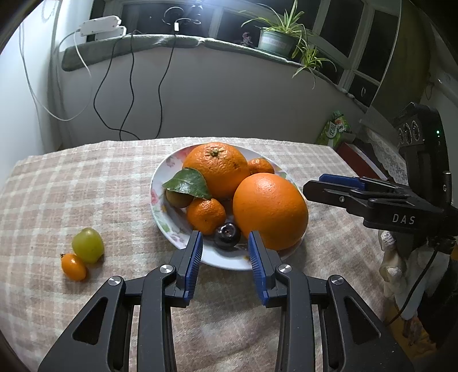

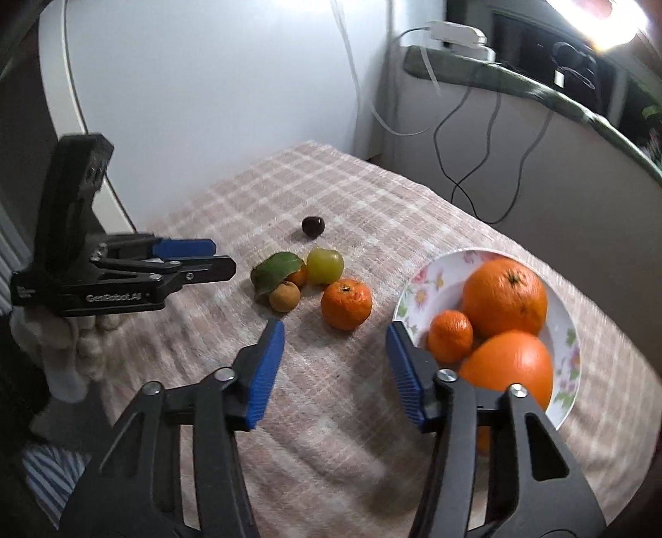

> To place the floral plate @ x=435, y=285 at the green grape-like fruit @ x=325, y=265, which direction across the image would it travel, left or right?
left
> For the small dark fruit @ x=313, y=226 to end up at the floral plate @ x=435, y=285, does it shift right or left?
right
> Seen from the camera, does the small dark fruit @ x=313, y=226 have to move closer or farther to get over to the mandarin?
closer
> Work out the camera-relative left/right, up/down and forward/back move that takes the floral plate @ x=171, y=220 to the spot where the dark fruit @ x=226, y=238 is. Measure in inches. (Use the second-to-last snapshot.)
right by 2.0; down by 0.5; back by 0.4
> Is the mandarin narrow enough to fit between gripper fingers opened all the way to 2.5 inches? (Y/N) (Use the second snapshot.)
Y
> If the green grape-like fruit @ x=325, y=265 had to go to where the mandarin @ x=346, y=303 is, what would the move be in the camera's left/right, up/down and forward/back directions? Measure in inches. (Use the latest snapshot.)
right by 0.6; down by 1.0; back by 1.5
